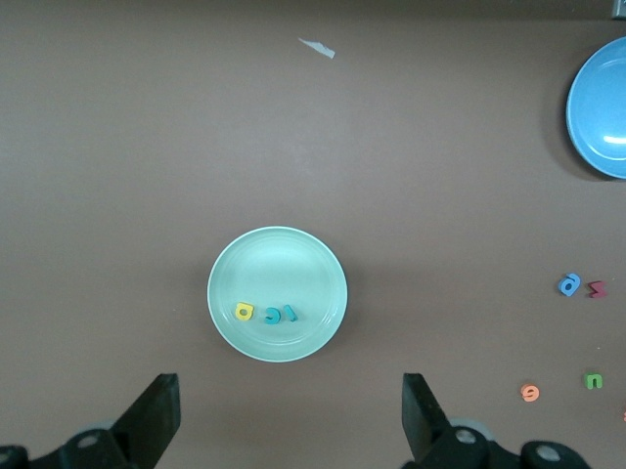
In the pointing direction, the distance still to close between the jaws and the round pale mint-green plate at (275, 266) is 39 cm.
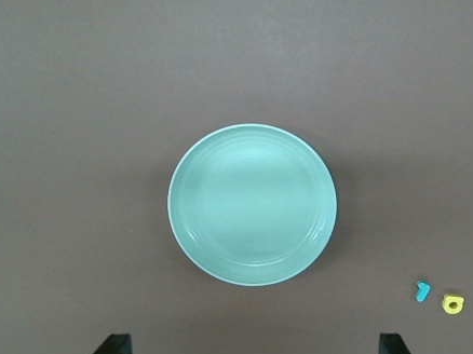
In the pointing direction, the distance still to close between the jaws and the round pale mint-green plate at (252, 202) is 35 cm.
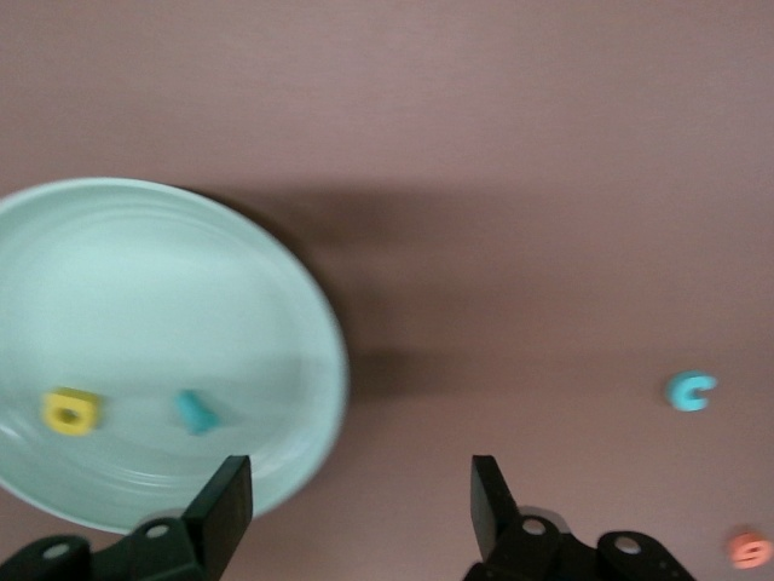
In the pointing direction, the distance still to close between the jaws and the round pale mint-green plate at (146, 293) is 8 cm.
